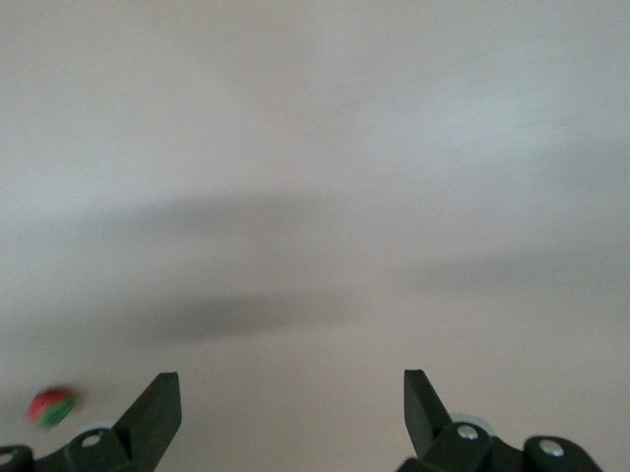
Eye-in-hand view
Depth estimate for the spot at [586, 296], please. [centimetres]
32.7 cm.
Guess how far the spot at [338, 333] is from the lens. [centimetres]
34.2 cm.
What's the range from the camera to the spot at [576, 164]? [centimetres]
30.8 cm.
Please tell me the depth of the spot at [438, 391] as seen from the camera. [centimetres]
34.6 cm.
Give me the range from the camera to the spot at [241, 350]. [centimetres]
34.8 cm.
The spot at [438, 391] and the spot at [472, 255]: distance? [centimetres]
13.0 cm.
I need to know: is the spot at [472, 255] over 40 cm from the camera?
No.
